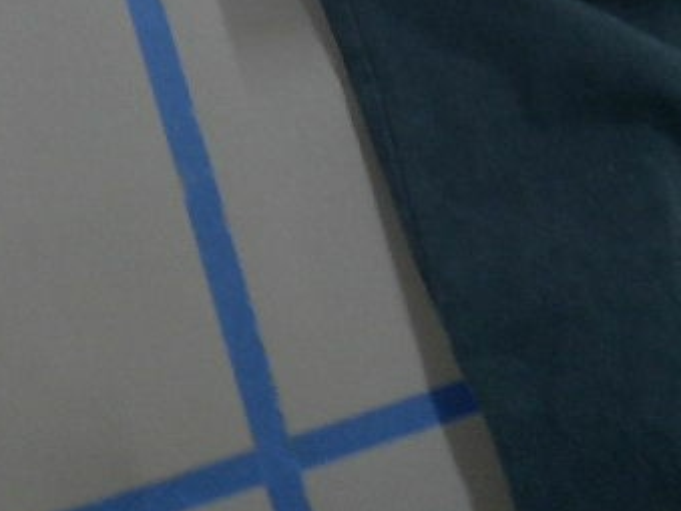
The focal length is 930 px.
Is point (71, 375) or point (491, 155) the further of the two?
point (491, 155)

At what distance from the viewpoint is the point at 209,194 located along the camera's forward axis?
0.268 meters

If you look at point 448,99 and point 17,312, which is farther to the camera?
point 448,99

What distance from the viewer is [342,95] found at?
278mm

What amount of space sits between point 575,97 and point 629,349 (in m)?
0.074

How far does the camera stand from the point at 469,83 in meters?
0.277

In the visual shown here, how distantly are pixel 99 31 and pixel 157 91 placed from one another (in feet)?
0.083

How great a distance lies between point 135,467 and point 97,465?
0.033 ft

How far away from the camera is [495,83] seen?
27.7cm

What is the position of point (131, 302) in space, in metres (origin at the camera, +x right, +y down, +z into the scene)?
(-0.058, 0.013, 0.259)

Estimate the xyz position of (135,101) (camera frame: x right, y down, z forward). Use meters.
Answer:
(-0.060, -0.045, 0.269)

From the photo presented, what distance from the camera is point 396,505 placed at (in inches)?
10.28

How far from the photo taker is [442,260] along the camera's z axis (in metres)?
0.272

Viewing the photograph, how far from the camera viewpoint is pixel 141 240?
10.34 inches

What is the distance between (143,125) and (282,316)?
0.225 feet

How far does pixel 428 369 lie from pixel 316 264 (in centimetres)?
4.3

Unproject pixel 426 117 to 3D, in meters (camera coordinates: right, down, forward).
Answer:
(0.026, -0.041, 0.276)

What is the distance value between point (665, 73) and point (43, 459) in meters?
0.206

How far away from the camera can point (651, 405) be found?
261mm

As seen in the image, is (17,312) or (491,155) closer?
(17,312)

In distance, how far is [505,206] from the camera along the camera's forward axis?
0.274 metres
